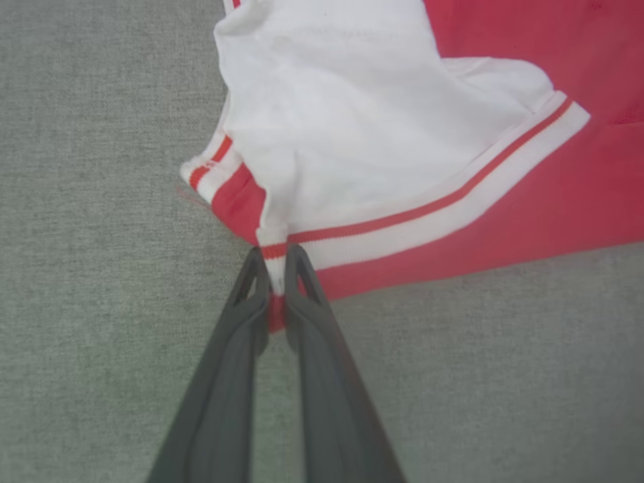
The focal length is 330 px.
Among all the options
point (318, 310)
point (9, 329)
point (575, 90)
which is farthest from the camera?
point (575, 90)

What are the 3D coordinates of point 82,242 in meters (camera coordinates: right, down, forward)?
(-0.097, 0.001, 0.125)

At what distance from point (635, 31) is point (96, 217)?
287 millimetres

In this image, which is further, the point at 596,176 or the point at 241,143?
the point at 596,176

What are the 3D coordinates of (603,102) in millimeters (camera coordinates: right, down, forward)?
(138, -68, 166)

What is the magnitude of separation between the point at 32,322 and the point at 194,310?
6.4cm

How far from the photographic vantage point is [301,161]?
12.9 centimetres

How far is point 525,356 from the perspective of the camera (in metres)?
0.152

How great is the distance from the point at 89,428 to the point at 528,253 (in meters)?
0.197

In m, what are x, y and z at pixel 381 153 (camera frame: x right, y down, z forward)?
(0.025, -0.037, 0.140)

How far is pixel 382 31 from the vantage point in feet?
0.457

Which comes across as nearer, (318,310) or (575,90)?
(318,310)

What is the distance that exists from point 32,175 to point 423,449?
20.2cm

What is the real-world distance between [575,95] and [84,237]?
232mm

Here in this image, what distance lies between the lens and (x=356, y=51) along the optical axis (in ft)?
0.454

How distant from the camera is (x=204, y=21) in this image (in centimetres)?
14.7

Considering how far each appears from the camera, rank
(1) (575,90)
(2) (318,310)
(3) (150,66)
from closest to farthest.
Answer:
(2) (318,310), (3) (150,66), (1) (575,90)

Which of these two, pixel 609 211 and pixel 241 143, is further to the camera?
pixel 609 211

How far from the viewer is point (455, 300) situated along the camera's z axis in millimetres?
148

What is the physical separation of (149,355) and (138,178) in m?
0.072

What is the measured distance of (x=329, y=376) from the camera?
64 millimetres

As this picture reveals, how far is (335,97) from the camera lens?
0.457ft

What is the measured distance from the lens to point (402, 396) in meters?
0.142
